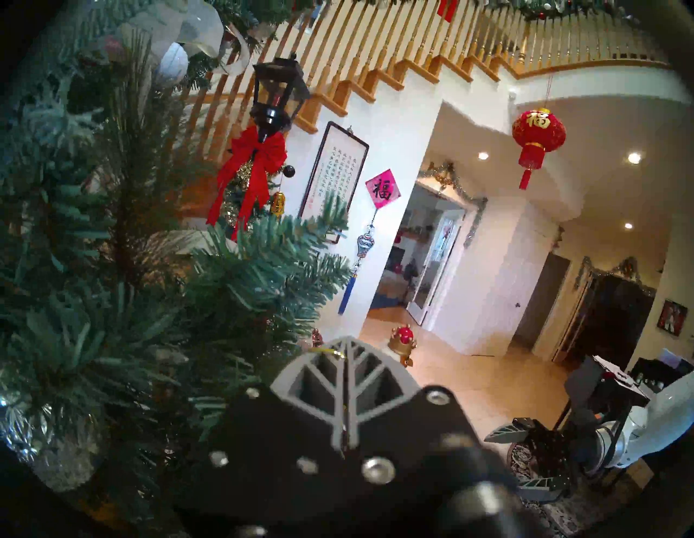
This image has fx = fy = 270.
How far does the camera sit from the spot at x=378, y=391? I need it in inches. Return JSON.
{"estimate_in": 3.6}
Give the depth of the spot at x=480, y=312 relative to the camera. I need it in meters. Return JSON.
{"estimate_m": 3.559}
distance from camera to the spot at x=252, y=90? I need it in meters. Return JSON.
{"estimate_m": 1.063}
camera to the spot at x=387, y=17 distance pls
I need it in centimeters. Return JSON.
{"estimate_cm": 150.9}
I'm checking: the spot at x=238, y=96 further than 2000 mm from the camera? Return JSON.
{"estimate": false}
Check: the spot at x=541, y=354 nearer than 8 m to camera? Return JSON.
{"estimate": true}
